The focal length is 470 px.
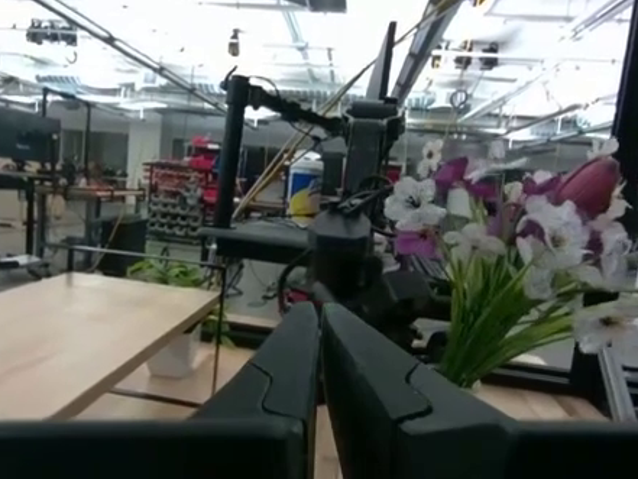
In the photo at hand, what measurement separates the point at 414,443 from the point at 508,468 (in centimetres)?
1.9

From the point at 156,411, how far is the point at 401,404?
0.64 m

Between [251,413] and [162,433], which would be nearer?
[162,433]

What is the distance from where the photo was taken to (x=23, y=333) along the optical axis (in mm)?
403

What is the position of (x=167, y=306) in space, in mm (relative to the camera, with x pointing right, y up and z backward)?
(-185, -81, -554)

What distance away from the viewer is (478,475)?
4.1 centimetres

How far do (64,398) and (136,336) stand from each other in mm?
137

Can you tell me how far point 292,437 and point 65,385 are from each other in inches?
13.57

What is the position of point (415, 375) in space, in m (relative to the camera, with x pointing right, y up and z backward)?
(0.014, -0.020, -0.071)

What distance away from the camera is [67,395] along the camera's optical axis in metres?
0.30

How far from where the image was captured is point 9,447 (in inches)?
1.29

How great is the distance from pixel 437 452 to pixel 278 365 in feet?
0.10

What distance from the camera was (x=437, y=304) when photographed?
0.41 m

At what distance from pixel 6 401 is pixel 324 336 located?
11.50 inches

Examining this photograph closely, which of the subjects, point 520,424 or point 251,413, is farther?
point 251,413

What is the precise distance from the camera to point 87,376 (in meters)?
0.33

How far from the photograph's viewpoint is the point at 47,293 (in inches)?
21.17

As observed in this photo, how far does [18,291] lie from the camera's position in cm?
52.8

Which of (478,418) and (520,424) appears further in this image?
(478,418)

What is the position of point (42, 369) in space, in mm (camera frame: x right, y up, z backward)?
(-210, -99, -337)

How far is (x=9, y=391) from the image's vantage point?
0.971 ft
